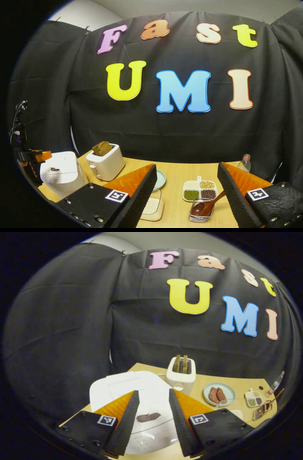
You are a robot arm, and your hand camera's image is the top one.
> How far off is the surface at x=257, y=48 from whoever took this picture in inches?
21.5 in
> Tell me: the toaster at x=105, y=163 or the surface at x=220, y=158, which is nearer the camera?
The toaster at x=105, y=163
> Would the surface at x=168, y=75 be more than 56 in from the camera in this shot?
No
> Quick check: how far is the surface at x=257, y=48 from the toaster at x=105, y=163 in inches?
52.4 in
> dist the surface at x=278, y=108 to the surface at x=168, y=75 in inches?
32.4 in
